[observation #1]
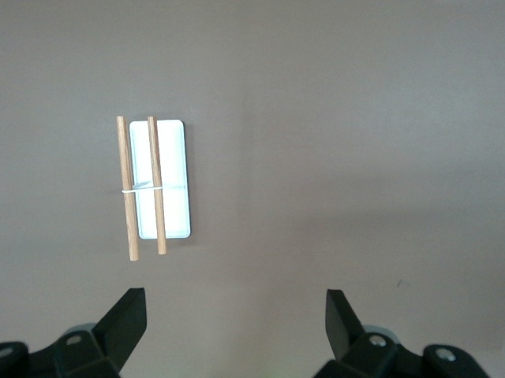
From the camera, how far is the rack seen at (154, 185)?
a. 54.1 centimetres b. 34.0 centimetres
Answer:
a
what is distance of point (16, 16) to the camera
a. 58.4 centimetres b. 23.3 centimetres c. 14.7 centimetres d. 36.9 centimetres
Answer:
a
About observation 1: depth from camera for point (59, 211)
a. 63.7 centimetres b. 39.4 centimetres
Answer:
a
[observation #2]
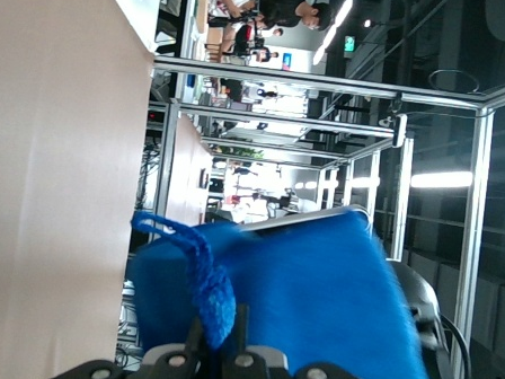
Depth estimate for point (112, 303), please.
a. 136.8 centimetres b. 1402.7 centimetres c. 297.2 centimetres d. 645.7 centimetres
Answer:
a
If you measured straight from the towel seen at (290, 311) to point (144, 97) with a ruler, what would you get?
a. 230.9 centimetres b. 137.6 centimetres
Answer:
b
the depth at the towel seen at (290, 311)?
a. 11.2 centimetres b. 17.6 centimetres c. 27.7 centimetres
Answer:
b
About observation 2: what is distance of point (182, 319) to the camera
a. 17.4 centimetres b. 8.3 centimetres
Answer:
a
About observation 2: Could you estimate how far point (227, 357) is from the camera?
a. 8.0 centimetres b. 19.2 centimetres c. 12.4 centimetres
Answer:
c
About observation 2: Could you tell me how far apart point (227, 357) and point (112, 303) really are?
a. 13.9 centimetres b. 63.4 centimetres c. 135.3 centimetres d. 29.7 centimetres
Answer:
c
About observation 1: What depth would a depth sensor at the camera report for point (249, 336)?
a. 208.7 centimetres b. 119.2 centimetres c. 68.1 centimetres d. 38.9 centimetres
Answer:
c
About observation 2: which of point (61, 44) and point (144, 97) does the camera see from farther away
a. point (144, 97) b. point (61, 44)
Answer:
a
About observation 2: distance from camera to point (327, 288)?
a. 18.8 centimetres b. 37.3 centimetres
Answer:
a
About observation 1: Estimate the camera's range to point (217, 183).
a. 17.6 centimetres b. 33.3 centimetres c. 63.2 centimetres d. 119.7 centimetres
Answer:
c
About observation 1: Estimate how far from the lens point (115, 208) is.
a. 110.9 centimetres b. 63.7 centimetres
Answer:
b
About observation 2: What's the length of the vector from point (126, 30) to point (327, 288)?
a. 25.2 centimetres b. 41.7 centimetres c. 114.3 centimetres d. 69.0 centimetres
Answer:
c
